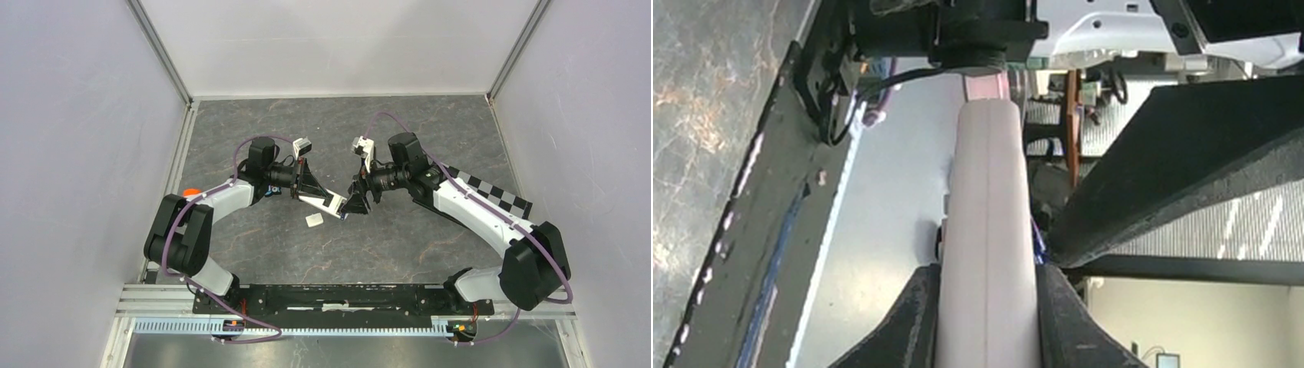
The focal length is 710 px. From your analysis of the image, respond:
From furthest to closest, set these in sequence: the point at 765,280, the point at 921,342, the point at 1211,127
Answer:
1. the point at 765,280
2. the point at 1211,127
3. the point at 921,342

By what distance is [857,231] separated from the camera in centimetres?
59.1

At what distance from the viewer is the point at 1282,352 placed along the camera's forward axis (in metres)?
4.31

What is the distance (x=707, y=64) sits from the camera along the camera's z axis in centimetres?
37.0

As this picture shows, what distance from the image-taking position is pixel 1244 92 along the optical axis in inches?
7.98

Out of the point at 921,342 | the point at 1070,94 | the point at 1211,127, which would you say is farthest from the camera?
the point at 1070,94

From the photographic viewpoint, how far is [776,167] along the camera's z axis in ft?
1.46

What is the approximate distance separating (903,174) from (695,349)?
1.214ft

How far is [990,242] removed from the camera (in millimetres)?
126

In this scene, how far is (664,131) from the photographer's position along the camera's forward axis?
33.5 cm

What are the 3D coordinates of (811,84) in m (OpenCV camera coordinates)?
(-0.111, -0.067, 0.476)

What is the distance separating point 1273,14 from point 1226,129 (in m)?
0.04

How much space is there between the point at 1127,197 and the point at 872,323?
0.11 m

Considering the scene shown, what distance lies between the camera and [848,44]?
1.714ft

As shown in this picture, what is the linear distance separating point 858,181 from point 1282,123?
1.446ft

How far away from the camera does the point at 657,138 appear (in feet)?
1.08

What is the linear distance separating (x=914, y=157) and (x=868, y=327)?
652mm

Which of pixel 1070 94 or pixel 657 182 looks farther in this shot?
pixel 1070 94

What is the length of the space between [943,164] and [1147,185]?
697 millimetres

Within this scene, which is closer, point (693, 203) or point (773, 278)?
point (693, 203)

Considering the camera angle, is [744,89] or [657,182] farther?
[744,89]

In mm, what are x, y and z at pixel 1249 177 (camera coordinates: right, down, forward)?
(71, -2, 184)

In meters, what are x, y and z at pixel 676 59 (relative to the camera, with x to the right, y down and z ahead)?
(-0.144, -0.060, 0.343)
